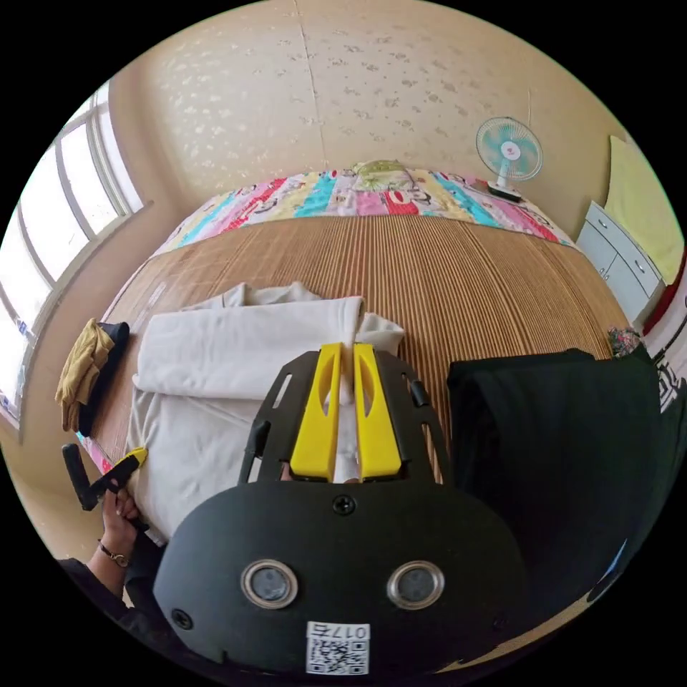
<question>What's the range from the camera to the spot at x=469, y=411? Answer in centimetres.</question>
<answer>The depth is 15.2 cm.</answer>
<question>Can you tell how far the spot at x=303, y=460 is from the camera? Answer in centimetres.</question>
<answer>Approximately 6.1 cm.</answer>
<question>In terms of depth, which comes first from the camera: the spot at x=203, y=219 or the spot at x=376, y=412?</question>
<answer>Closer: the spot at x=376, y=412</answer>
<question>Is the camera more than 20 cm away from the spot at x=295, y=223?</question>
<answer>yes</answer>
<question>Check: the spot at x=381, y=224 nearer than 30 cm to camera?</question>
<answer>no</answer>
